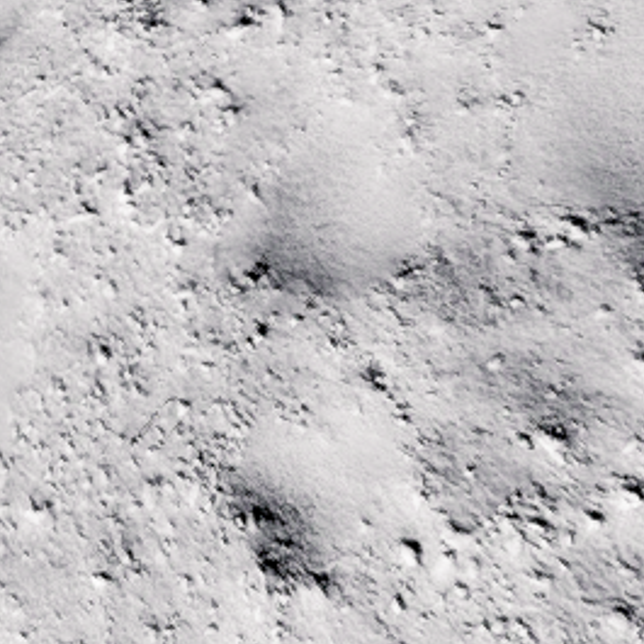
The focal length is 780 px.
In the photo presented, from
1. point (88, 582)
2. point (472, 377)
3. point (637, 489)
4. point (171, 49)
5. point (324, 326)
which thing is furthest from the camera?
point (171, 49)

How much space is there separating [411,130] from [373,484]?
1.57m

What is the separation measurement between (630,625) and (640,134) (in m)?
1.79

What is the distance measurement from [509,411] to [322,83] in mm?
1867

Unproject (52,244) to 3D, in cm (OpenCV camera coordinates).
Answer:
(-154, -44, 445)

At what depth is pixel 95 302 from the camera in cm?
416

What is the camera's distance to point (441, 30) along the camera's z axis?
3.57 meters

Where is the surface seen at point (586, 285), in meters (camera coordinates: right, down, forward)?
(1.00, -0.13, 2.94)

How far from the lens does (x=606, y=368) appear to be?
2.83 metres

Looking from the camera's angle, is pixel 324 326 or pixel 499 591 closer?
pixel 499 591

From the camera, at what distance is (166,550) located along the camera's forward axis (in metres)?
3.52

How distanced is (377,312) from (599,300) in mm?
899

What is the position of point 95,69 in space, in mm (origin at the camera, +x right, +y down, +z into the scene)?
(-1348, -1501, 4671)

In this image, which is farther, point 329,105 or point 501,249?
point 329,105

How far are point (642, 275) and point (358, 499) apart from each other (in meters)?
1.39

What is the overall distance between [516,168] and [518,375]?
86 centimetres

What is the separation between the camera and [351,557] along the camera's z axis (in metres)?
3.09

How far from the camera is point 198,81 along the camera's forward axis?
13.9 feet

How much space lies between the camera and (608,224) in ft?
9.74

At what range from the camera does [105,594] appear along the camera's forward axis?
11.9 ft

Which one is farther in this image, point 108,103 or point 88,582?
point 108,103

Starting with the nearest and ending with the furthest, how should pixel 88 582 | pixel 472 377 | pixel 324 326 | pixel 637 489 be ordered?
pixel 637 489 < pixel 472 377 < pixel 324 326 < pixel 88 582

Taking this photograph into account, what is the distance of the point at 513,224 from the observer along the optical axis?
3.15m
